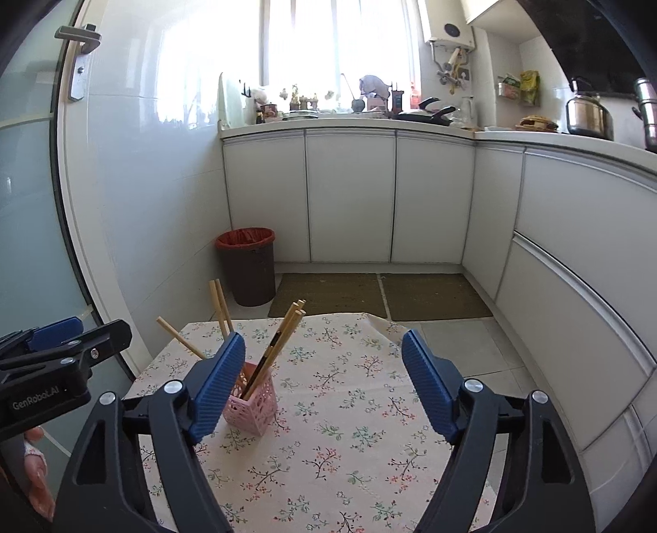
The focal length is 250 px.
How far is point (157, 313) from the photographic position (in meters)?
0.667

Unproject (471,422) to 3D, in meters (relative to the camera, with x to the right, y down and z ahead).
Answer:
(0.042, 0.043, 0.053)

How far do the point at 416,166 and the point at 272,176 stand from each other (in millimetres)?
665

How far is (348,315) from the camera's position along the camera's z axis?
0.581 m

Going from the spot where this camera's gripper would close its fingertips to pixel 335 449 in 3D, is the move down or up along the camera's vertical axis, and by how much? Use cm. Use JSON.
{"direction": "down", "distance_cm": 22.9}

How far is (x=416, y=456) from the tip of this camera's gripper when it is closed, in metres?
0.313

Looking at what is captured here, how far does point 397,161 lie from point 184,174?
0.886m

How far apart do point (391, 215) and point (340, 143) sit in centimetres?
40.6

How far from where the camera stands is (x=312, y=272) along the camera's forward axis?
1335 millimetres

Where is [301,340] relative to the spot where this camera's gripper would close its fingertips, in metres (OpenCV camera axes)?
(-0.048, 0.111, 0.390)

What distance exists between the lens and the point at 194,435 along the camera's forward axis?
2.37 inches

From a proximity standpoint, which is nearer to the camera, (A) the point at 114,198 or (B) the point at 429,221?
(A) the point at 114,198

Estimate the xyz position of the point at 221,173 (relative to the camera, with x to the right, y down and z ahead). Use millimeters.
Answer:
(-485, -464, 1067)

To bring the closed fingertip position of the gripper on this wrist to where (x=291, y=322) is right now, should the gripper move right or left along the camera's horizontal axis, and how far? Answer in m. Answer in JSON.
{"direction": "left", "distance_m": 0.039}

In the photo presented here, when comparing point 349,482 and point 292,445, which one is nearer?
point 349,482

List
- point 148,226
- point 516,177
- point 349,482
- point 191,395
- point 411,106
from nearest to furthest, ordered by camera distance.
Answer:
point 191,395 → point 349,482 → point 148,226 → point 516,177 → point 411,106

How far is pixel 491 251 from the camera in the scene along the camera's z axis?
0.916 meters

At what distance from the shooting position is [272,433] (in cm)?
33.3

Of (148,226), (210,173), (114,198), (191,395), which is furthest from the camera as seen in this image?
(210,173)

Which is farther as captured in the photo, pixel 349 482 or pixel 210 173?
pixel 210 173

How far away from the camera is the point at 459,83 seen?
3.837 feet

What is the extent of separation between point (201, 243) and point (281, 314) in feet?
1.466

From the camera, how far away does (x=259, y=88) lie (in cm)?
131.9

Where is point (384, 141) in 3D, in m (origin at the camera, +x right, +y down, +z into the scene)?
(0.266, -0.571, 0.985)

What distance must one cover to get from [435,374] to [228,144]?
124.2 centimetres

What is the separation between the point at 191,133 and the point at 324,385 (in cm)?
96.4

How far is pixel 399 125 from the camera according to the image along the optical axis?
3.070 feet
